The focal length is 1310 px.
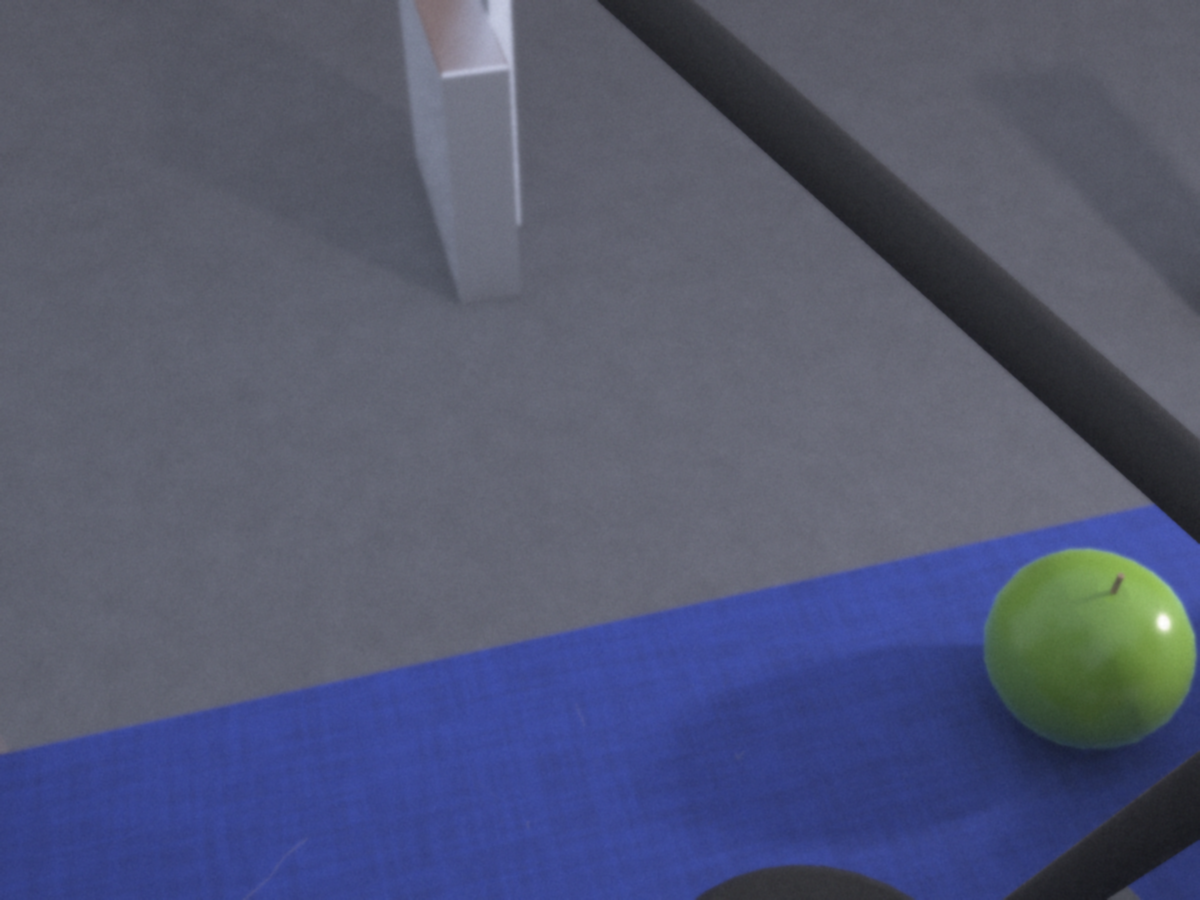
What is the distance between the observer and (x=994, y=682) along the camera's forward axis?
0.520 metres

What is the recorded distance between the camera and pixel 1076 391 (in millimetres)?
206

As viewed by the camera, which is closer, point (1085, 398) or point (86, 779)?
point (1085, 398)

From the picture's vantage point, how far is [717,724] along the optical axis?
535mm

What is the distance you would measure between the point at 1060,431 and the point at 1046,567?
1.522 m

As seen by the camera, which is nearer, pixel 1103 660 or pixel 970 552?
pixel 1103 660

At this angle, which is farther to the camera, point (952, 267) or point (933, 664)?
point (933, 664)

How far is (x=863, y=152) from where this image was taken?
0.732ft

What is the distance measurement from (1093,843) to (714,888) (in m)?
0.232

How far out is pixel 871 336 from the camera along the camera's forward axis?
6.848 feet

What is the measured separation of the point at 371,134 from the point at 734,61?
234.8cm

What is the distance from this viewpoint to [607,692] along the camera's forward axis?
1.790 ft

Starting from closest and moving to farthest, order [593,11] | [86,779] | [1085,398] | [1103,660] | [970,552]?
[1085,398], [1103,660], [86,779], [970,552], [593,11]

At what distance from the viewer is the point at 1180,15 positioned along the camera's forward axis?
280.7cm

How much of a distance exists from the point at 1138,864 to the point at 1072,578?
26.2cm

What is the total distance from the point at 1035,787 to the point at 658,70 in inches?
90.70

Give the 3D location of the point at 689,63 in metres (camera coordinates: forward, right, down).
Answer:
(0.235, 0.016, -0.069)

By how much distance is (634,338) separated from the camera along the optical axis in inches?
81.90

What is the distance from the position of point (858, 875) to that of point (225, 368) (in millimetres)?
1713

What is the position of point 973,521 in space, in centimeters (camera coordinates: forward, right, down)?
(182.2, 51.9, 9.9)

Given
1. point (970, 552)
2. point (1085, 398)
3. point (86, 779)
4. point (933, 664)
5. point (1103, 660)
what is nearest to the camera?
point (1085, 398)

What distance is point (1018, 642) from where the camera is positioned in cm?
50.0

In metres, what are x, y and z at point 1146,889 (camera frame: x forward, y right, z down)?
(0.488, 0.203, 0.163)
